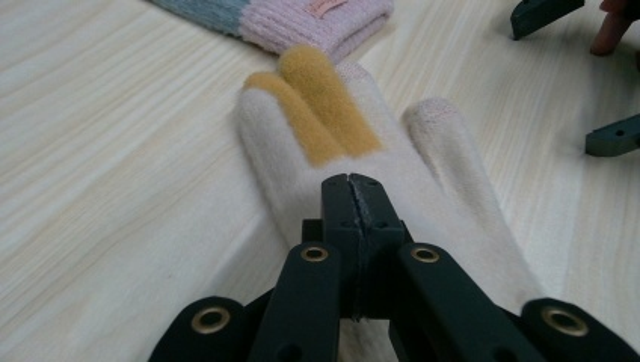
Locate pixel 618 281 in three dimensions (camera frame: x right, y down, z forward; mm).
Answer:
(130, 44, 142)

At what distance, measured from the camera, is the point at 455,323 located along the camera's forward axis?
53 millimetres

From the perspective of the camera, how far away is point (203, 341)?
5.3 centimetres

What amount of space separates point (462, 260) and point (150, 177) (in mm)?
126

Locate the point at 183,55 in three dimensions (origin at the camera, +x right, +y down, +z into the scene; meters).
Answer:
(-0.071, -0.066, 0.170)

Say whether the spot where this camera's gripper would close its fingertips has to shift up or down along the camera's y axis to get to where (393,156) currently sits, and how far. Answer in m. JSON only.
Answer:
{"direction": "up", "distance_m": 0.018}

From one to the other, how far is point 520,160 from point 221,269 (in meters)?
0.15

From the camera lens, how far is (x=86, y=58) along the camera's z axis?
0.16 meters

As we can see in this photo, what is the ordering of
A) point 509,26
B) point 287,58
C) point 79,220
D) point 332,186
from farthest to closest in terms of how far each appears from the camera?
point 509,26, point 287,58, point 79,220, point 332,186

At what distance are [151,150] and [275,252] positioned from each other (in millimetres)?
71

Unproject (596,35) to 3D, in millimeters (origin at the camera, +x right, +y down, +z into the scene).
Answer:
(188, -99, 222)

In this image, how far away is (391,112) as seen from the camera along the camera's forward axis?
0.548 feet

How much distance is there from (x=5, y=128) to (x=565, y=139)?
0.887 feet

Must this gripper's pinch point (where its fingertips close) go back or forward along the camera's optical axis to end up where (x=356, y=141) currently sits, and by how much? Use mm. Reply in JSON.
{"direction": "forward", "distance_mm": 24}

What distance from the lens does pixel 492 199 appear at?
0.447 ft

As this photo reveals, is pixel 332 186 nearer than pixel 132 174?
Yes

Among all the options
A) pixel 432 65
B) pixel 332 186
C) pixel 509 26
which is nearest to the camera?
pixel 332 186

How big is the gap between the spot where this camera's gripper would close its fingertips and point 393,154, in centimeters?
4.1

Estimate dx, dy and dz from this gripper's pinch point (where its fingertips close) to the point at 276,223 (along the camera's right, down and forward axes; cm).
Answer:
(-2.6, 0.9, 1.3)

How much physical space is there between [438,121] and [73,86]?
6.79 inches

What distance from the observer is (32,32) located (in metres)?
0.16

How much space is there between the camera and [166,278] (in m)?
0.12

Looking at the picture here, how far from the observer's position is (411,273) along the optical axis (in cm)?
6.6

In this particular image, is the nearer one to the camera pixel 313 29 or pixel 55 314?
pixel 55 314

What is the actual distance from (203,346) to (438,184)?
0.12 meters

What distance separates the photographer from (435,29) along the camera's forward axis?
0.693 feet
